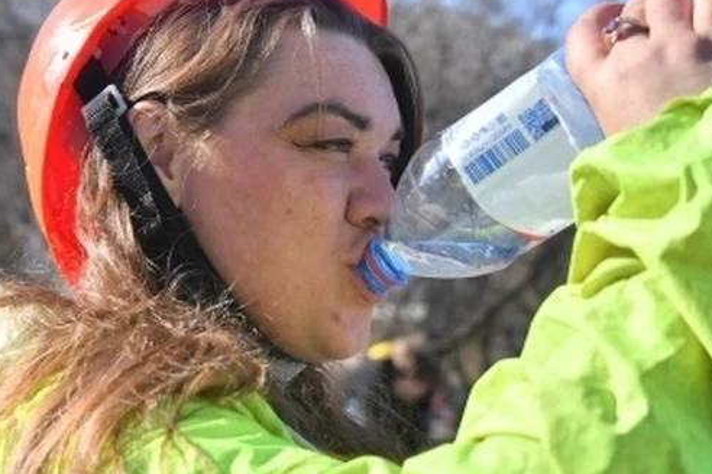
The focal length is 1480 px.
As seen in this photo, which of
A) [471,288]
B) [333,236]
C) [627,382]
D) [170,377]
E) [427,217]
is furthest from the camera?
[471,288]

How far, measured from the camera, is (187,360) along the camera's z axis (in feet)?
4.46

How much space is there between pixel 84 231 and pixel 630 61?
682mm

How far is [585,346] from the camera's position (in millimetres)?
1162

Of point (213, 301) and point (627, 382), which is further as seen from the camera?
point (213, 301)

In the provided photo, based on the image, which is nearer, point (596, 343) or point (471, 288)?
point (596, 343)

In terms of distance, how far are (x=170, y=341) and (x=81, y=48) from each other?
1.60ft

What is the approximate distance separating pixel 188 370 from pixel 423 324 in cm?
1892

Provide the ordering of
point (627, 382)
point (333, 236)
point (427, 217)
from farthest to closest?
point (427, 217), point (333, 236), point (627, 382)

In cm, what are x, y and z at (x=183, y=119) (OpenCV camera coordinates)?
(-19, -13, 160)

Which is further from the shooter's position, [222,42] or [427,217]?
[427,217]

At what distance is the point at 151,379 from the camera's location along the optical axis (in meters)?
1.32

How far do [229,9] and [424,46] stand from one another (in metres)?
17.5

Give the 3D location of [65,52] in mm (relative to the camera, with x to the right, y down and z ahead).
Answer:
(-346, -220, 1753)

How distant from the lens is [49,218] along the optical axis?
179 cm

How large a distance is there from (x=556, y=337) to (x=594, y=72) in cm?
25

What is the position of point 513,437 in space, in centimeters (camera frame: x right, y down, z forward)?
(12, 16, 116)

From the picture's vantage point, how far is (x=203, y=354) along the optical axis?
1.37 meters

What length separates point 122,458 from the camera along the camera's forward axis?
1.26 metres

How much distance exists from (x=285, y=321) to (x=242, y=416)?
243 mm

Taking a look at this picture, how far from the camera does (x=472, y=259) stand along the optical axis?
87.6 inches

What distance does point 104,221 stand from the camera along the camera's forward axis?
5.31 ft

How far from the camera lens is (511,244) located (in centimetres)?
215
